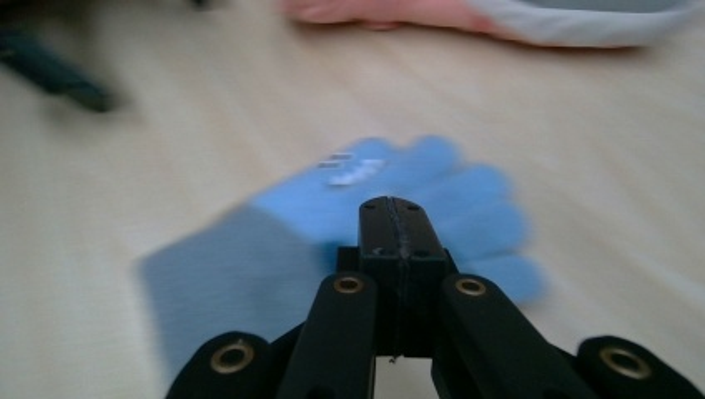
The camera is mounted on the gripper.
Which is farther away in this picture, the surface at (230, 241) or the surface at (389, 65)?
The surface at (389, 65)
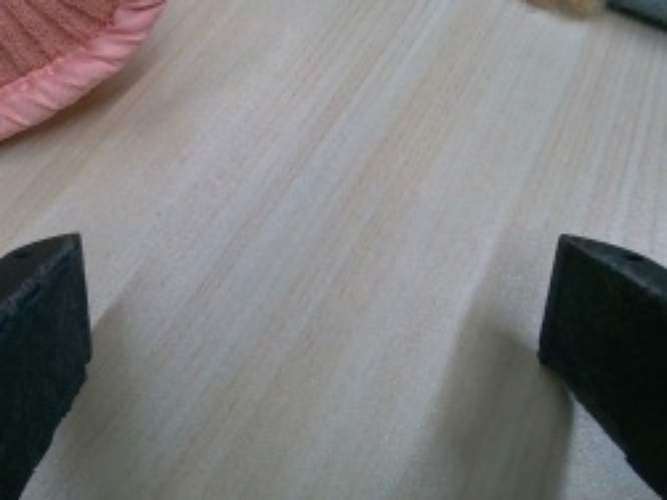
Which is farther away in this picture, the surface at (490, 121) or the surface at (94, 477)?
The surface at (490, 121)
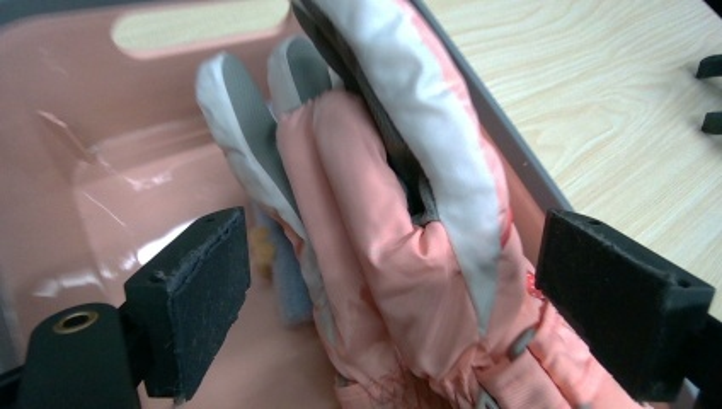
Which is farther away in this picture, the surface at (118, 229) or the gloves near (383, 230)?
The surface at (118, 229)
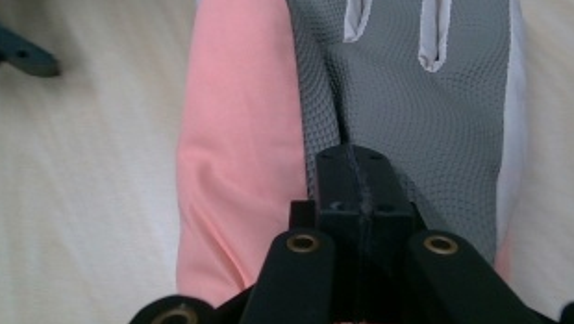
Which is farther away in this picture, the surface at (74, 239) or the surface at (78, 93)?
The surface at (78, 93)
